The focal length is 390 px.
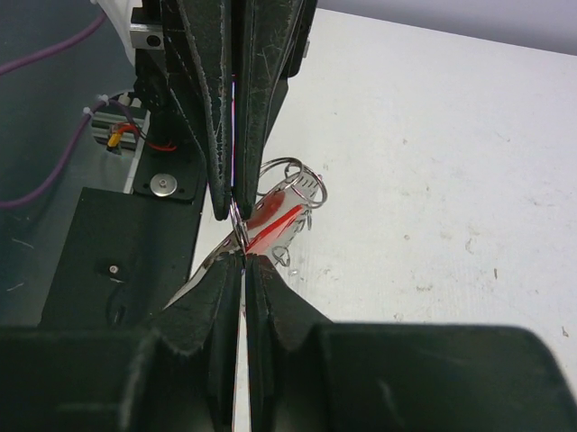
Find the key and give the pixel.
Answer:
(238, 225)

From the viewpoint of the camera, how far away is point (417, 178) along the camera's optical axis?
1.677ft

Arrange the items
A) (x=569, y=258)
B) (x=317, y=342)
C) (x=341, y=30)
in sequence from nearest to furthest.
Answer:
1. (x=317, y=342)
2. (x=569, y=258)
3. (x=341, y=30)

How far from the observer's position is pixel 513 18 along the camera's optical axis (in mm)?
637

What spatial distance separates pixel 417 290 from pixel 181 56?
1.249ft

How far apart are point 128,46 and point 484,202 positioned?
0.45m

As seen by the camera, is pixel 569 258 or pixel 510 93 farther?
pixel 510 93

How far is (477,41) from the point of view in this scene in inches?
25.39

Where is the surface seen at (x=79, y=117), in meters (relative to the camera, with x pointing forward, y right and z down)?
(0.448, -0.252, -0.119)

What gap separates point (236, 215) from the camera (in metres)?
0.14

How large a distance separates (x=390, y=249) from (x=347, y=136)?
0.517 ft

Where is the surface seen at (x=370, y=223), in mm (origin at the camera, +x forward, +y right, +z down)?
(470, 94, 9)

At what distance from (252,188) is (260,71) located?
38 millimetres

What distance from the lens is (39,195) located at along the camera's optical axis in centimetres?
40.1

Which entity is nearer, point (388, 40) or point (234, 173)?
point (234, 173)

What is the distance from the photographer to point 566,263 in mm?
503

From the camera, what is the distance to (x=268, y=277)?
0.12 metres

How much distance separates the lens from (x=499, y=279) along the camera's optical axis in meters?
0.47
